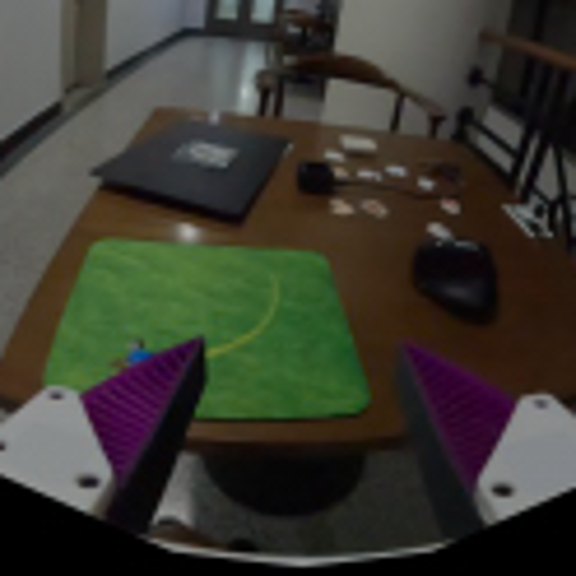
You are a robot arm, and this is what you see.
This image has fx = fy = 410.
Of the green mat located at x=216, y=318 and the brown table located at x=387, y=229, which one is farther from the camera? The brown table
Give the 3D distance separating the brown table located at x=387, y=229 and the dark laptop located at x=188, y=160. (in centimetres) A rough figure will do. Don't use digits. Thirty centimetres
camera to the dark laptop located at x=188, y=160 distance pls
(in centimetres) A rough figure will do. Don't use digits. Fifty-six centimetres
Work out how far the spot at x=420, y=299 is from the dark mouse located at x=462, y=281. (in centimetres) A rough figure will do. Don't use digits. Five centimetres
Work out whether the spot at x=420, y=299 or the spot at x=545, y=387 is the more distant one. The spot at x=420, y=299
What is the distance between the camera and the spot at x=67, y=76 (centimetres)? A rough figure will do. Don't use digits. Two hundred eighty-two centimetres
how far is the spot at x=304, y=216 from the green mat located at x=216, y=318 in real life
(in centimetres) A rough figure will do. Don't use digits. Twenty-two centimetres
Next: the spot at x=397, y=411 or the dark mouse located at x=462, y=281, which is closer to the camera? The spot at x=397, y=411
